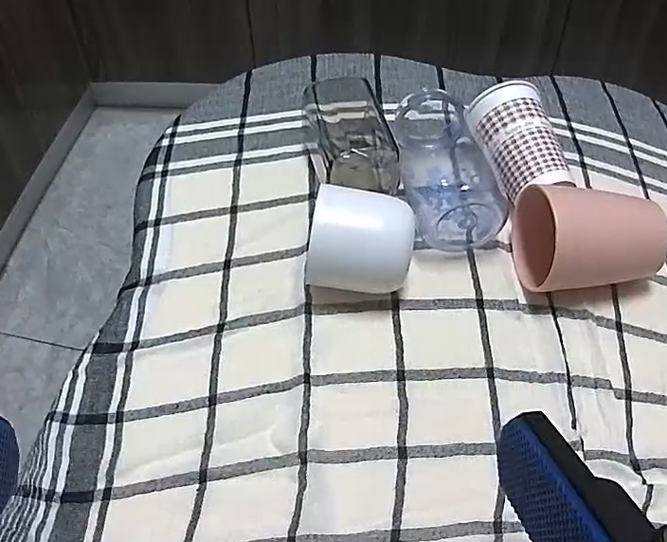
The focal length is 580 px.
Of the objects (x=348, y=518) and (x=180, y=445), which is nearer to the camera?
(x=348, y=518)

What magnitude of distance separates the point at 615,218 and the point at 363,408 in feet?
0.691

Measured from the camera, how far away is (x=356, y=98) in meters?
0.518

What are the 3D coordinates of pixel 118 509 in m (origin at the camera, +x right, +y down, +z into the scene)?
(-0.122, 0.141, 0.305)

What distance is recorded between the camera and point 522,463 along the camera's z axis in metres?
0.103

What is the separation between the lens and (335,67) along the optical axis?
55.7 cm

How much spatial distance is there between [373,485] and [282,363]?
0.320 ft

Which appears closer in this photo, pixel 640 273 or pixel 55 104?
pixel 640 273

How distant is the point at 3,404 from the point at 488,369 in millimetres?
805

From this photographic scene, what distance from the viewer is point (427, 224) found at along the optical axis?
418 millimetres

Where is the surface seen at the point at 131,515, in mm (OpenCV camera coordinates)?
(-113, 144, 303)

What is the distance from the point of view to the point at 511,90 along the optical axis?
431mm

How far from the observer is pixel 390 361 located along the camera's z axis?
370mm

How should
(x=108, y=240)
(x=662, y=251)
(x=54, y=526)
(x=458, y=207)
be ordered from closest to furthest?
(x=54, y=526)
(x=662, y=251)
(x=458, y=207)
(x=108, y=240)

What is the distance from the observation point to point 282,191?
455mm

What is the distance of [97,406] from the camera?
34.3 centimetres

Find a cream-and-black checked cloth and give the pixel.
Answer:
(360, 510)

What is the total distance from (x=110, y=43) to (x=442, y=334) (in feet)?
3.364
